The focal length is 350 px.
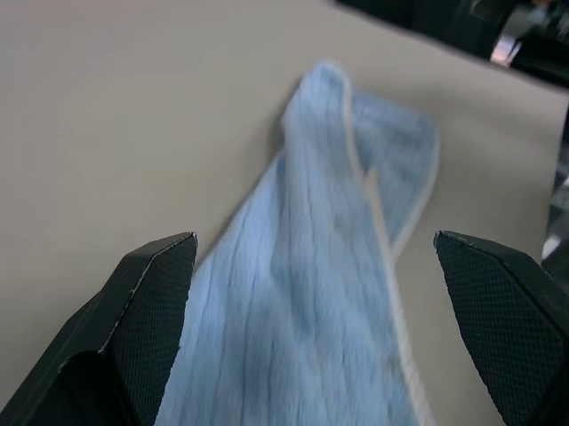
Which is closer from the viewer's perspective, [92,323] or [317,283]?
[92,323]

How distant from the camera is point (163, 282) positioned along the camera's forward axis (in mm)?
78

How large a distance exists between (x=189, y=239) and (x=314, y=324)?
0.317ft

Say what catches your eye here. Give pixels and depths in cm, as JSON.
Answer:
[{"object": "towel", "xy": [329, 265], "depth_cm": 19.7}]

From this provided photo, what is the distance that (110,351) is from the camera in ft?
0.186

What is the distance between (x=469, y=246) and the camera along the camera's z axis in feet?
0.272

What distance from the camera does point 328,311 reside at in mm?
178

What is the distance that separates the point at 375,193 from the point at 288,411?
156mm

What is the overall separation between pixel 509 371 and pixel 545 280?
1.9 cm

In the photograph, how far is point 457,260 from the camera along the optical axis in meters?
0.090

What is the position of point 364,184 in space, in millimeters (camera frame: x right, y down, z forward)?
(58, -22, 255)

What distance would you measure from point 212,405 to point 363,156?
0.206m

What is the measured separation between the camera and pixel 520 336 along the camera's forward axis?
65 mm

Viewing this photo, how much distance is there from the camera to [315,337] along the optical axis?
169mm

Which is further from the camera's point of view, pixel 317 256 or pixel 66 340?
pixel 317 256

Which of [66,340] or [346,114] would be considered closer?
[66,340]

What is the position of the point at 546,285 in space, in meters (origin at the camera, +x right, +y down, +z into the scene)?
(0.049, 0.013, 0.065)

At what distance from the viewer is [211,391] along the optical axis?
0.144 metres
